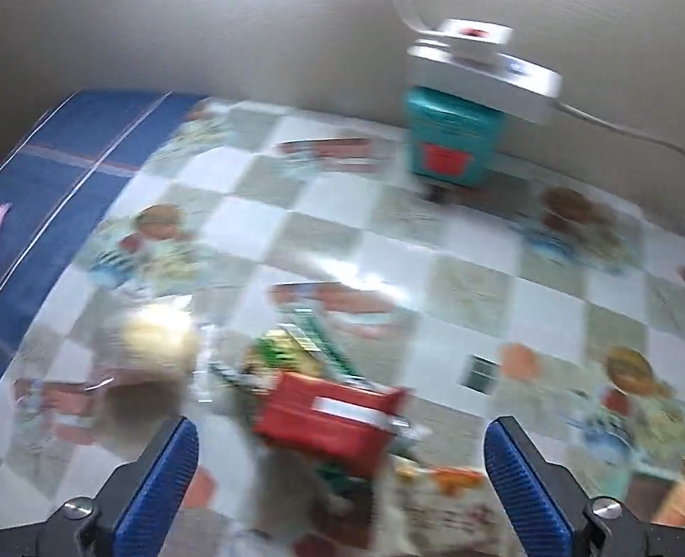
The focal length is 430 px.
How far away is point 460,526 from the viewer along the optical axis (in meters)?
0.21

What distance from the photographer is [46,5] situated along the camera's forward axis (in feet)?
1.36

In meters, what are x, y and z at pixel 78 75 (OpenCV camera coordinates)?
(-0.402, -0.320, 0.513)

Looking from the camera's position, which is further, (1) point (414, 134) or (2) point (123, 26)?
(2) point (123, 26)

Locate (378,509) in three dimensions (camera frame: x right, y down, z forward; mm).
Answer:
(21, 132, 220)

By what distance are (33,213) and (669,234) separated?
0.69 metres

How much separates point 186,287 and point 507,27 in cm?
33.2

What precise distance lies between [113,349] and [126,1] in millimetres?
427

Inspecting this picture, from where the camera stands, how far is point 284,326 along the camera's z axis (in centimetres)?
30.7

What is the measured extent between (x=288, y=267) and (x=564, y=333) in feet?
0.73

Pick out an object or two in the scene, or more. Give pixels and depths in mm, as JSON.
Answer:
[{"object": "checkered tablecloth", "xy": [487, 289], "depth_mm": 322}, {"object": "red packet", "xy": [327, 420], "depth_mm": 218}]

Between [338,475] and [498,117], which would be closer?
[338,475]

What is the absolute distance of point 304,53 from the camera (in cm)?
39.9

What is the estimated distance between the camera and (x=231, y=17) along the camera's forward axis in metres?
0.39

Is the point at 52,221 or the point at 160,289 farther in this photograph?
the point at 52,221

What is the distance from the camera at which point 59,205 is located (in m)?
0.39

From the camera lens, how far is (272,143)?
0.42 metres

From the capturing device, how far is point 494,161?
1.332 ft
